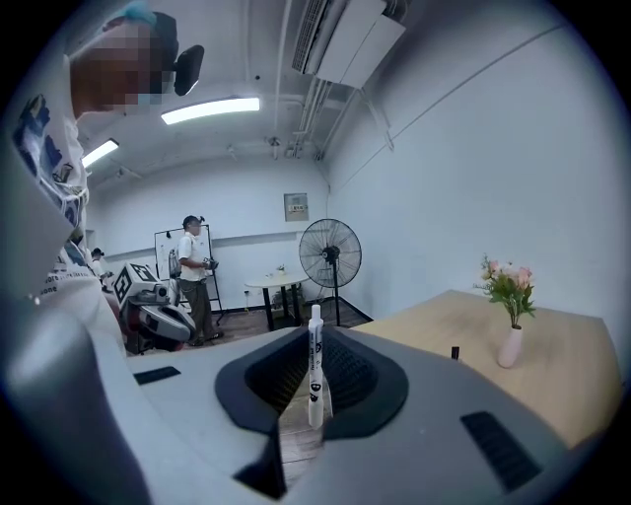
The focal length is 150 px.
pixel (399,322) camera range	61 centimeters
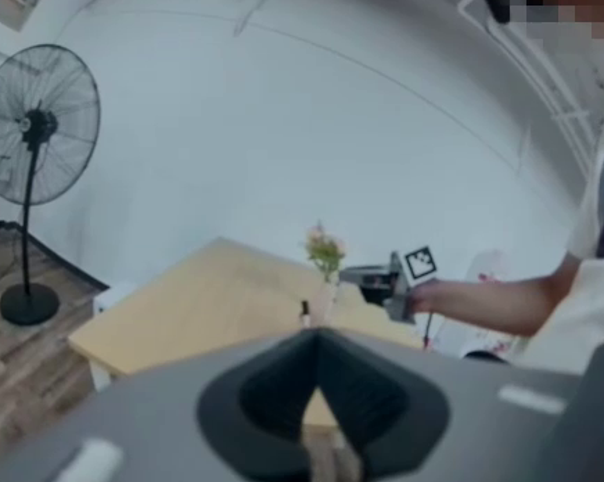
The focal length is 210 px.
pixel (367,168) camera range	121 centimeters
